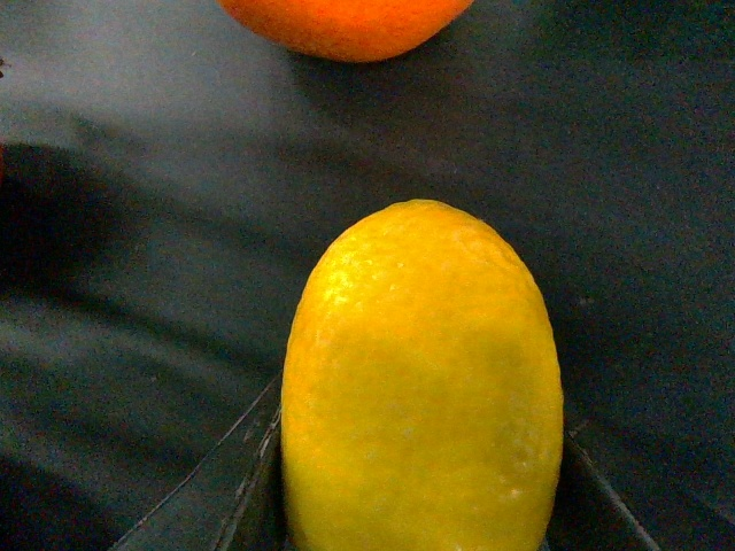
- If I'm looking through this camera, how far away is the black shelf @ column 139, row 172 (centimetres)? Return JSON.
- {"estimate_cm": 16.5}
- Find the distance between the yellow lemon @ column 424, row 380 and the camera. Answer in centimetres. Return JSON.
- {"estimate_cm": 6.6}
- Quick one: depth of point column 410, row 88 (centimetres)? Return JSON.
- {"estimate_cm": 16.1}
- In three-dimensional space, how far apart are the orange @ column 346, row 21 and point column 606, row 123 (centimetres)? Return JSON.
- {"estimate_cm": 9.3}
